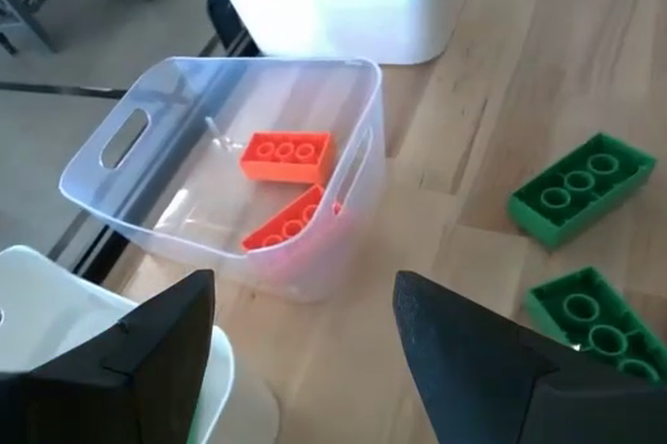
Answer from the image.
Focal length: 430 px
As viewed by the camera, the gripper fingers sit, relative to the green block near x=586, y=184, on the left.
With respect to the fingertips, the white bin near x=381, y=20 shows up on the right side of the frame.
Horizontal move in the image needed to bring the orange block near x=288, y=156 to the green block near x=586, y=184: right.
